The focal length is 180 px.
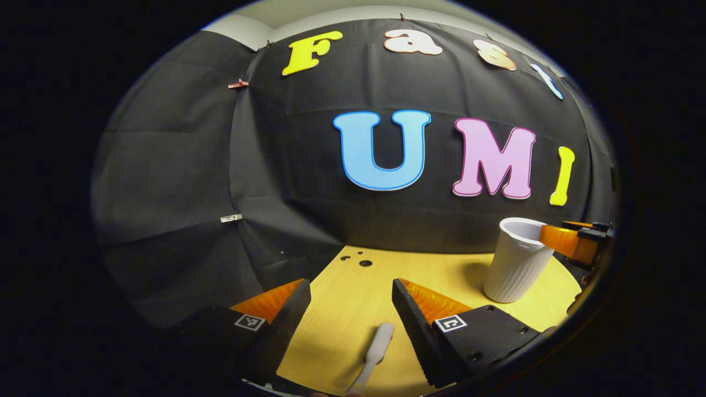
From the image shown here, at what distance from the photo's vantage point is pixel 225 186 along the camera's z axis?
556 millimetres

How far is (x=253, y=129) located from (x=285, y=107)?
183 mm

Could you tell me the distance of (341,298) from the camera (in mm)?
446

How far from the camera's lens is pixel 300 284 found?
133mm

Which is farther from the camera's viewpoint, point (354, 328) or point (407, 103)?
point (407, 103)

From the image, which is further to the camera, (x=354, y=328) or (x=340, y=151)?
(x=340, y=151)

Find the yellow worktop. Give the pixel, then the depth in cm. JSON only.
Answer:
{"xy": [441, 270], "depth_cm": 55.3}

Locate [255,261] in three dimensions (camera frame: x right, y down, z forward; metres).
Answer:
(-0.413, 0.287, 0.632)

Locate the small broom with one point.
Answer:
[373, 353]

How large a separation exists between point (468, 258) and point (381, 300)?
44.5 centimetres

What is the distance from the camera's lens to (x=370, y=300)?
1.432 ft

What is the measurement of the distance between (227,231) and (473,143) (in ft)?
3.19

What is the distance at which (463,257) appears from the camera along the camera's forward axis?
0.62 meters

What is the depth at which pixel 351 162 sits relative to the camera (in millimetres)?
628

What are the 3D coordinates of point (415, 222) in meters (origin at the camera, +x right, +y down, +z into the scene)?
(0.243, 0.090, 0.639)

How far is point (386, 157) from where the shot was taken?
588mm

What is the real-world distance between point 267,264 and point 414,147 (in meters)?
0.79

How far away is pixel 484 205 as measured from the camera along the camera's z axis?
0.52m

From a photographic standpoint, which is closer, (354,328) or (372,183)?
(354,328)
